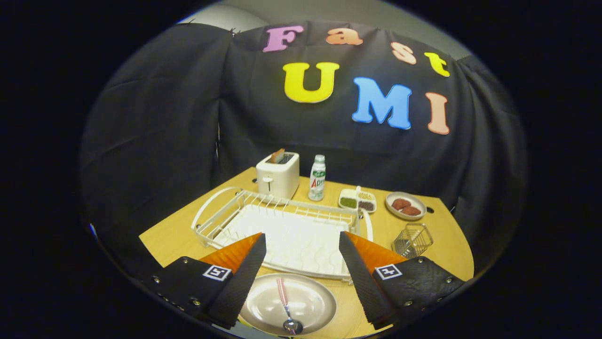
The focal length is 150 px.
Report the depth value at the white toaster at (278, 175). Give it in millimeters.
Approximately 491 mm.

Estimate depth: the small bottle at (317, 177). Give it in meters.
Approximately 0.55 m.

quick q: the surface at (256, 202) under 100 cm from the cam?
Yes.

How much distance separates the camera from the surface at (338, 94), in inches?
Approximately 29 in.

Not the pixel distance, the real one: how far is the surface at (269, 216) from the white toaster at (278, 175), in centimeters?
Approximately 16 cm.

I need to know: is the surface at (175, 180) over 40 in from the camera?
No.

